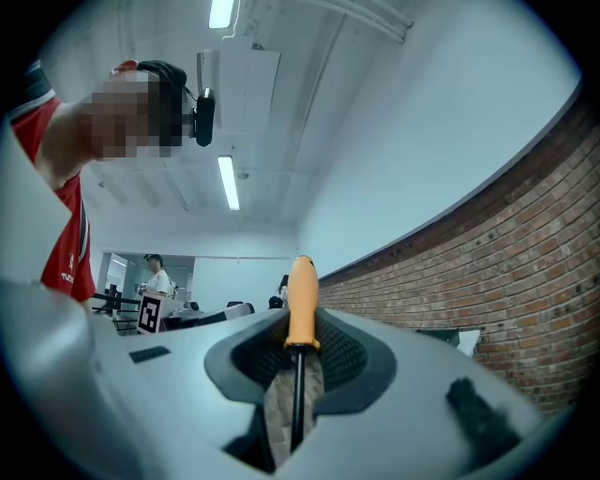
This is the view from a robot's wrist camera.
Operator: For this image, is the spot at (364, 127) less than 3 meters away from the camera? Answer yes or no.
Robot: yes
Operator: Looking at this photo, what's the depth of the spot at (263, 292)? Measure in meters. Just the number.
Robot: 2.933
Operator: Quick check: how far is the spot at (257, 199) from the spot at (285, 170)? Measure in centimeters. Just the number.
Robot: 97.7
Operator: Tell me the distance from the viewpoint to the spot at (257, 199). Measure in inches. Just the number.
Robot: 118.4
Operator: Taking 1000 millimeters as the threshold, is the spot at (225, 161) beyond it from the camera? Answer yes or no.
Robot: yes
